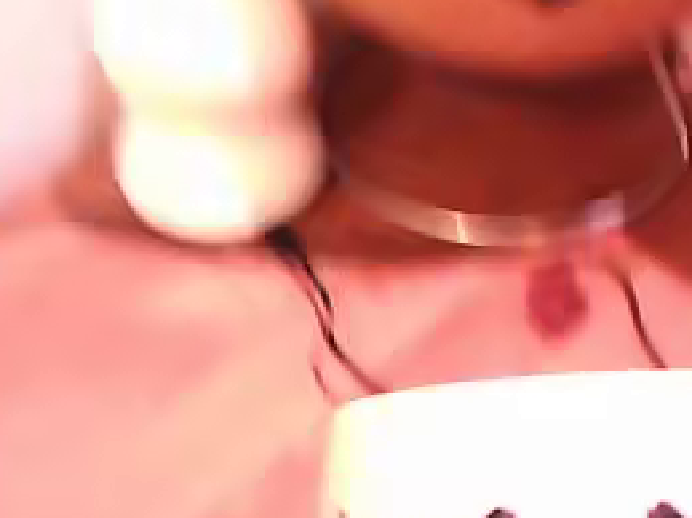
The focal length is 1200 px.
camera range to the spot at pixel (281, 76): 0.455 metres.
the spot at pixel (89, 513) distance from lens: 0.399 metres.
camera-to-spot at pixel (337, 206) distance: 0.501 metres.
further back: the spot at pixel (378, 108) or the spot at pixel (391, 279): The spot at pixel (378, 108).
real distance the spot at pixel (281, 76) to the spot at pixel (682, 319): 0.176 metres.
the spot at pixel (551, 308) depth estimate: 0.457 metres.
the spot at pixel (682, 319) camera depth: 0.452 metres.
